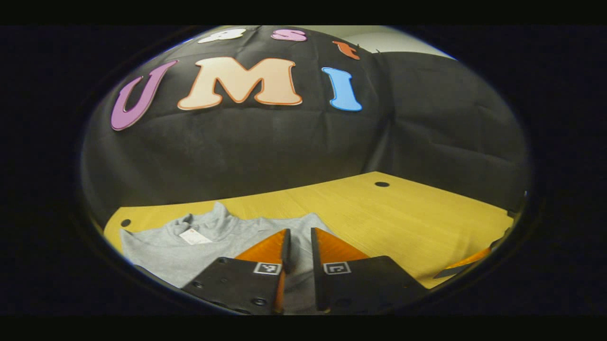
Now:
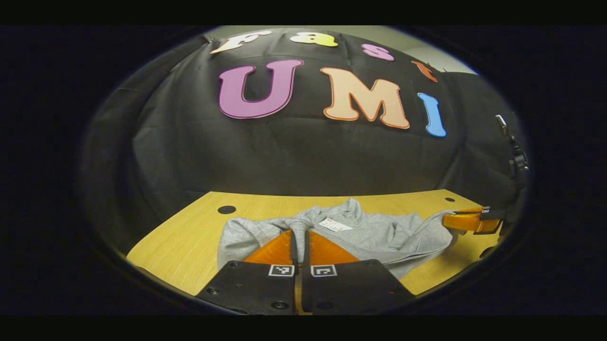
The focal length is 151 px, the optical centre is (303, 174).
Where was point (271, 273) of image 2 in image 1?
on the gripper
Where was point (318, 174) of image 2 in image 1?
[188, 177]
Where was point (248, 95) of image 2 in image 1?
[127, 105]
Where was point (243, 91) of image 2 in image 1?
[126, 102]
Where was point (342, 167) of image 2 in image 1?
[212, 165]
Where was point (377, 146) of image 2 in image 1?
[251, 131]
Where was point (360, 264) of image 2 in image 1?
on the gripper
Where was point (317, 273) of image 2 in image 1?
on the gripper
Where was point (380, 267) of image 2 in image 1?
on the gripper
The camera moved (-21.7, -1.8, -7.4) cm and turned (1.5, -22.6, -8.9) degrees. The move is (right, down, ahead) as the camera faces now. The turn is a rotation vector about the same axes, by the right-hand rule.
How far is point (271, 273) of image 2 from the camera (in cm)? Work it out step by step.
In image 1: it moves with the camera, so can't triangulate
Depth ≈ 6.2 cm
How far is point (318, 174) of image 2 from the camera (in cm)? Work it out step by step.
In image 1: (188, 177)
Lens distortion: too large to triangulate
Depth ≈ 50.9 cm
